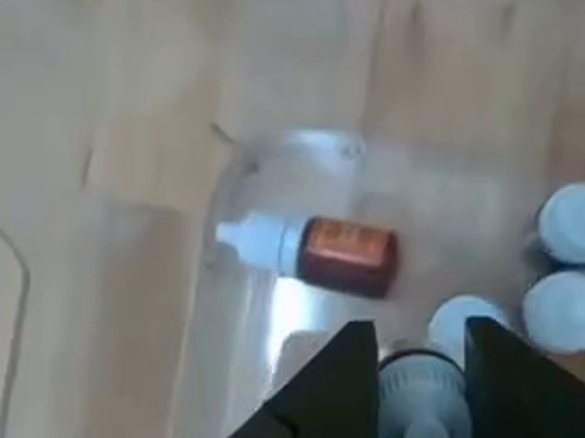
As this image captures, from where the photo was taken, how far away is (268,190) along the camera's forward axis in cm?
20.7

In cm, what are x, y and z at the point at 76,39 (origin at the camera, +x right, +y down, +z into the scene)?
(-6.7, -5.6, 22.8)

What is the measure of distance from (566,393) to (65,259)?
0.174 meters

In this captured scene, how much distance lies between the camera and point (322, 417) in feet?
0.237

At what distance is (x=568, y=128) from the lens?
0.622ft

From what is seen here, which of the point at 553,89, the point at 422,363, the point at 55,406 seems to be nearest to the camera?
the point at 422,363

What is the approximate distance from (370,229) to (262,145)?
45 millimetres

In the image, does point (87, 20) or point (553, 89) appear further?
point (87, 20)

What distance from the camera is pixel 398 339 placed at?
0.631 ft

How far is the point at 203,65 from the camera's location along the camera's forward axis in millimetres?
217

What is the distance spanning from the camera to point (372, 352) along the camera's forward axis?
3.59 inches

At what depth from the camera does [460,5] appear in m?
0.202

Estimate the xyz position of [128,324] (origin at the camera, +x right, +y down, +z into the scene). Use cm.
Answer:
(-4.8, 3.1, 21.1)

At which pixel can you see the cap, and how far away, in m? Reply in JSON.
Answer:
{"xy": [422, 419], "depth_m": 0.091}

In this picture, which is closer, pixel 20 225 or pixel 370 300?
pixel 370 300

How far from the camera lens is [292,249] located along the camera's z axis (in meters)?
0.188

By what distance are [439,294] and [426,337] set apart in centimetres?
1.2

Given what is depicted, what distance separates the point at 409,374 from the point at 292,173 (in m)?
0.117
